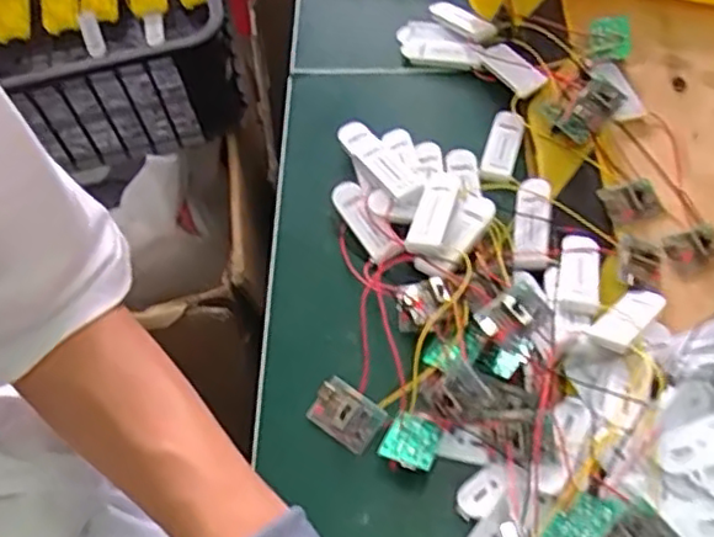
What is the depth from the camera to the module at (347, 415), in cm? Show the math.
Edge pixels: (317, 392), (375, 435)
True size across the line of sight ≈ 3.8 cm
Size in pixels = sqrt((375 - 317)^2 + (435 - 392)^2) = 72 px
Focal length ≈ 730 px
Depth = focal length * true size / size in pixels = 730 * 3.8 / 72 = 38.5 cm
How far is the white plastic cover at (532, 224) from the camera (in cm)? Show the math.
Edge pixels: (533, 177), (530, 270)
True size across the line of sight ≈ 5.6 cm
Size in pixels = sqrt((533 - 530)^2 + (270 - 177)^2) = 93 px
Depth = focal length * true size / size in pixels = 730 * 5.6 / 93 = 44.0 cm
